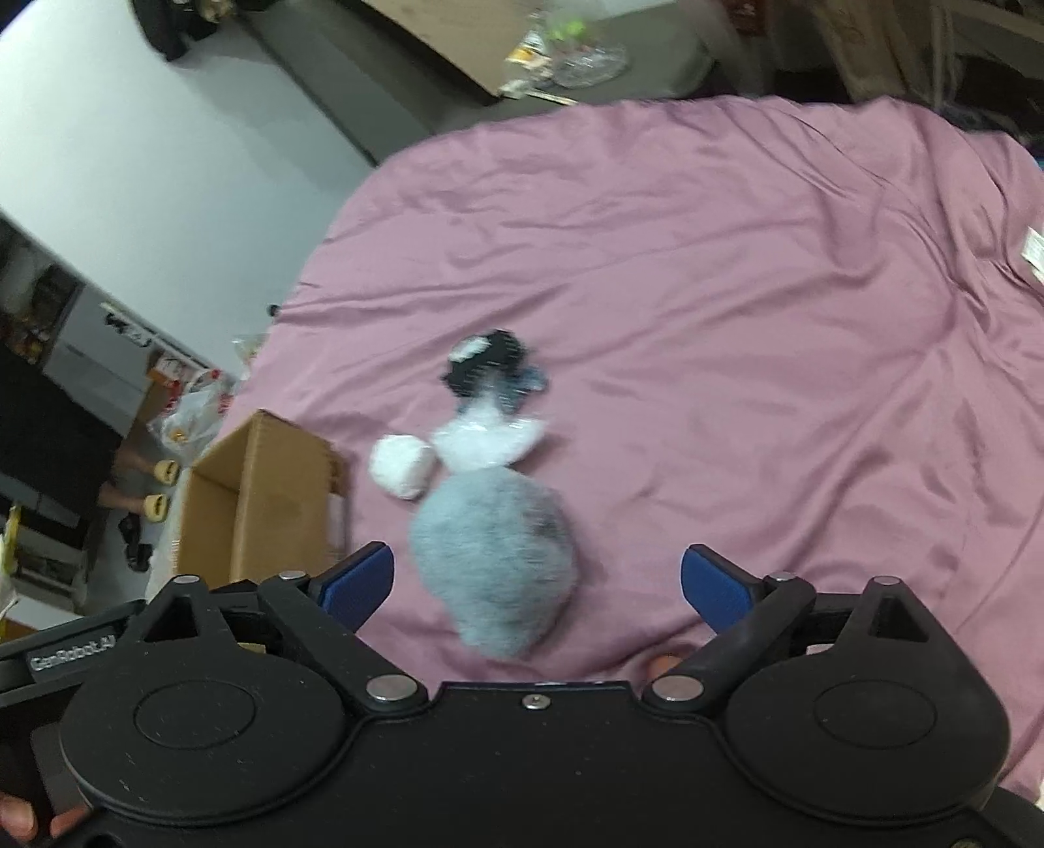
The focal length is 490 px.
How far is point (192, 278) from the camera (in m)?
1.167
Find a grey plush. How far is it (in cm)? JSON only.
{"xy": [491, 546], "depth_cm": 21.7}
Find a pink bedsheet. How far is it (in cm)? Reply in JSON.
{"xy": [781, 316], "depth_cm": 27.2}
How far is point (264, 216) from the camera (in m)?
1.301
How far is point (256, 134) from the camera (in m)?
1.167
